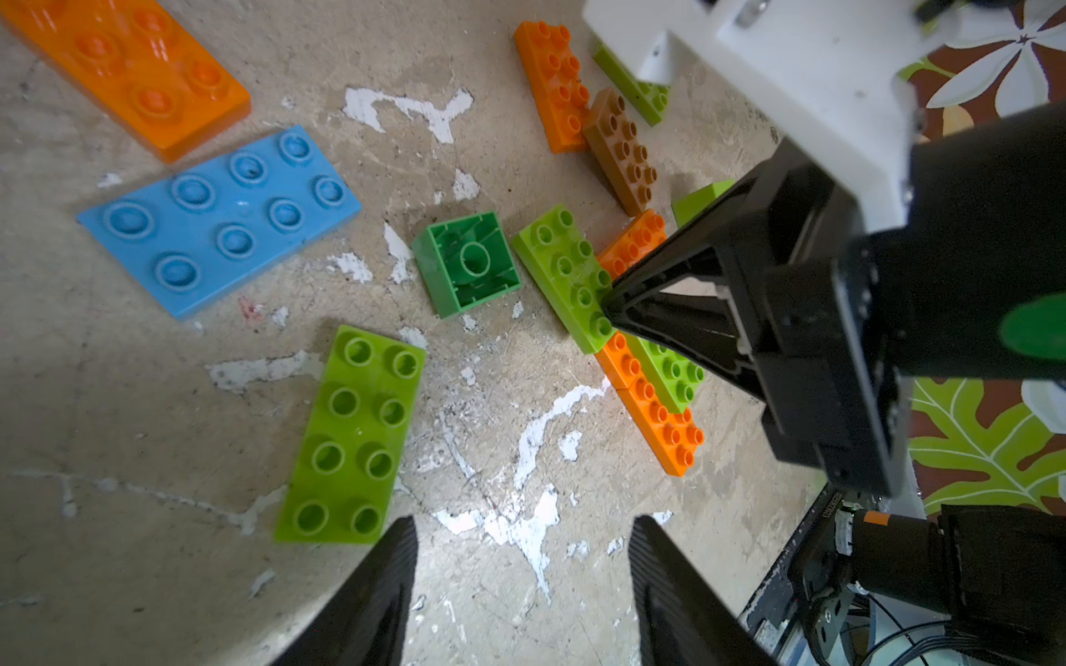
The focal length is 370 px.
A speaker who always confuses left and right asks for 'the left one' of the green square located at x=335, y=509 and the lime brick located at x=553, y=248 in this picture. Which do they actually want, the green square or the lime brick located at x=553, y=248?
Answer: the lime brick
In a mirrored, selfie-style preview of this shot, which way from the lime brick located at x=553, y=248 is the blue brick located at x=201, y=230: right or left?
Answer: right
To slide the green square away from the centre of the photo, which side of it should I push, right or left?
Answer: right
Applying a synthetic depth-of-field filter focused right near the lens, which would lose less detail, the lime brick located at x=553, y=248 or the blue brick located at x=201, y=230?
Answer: the blue brick
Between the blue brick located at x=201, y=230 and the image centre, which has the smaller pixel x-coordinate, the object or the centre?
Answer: the object
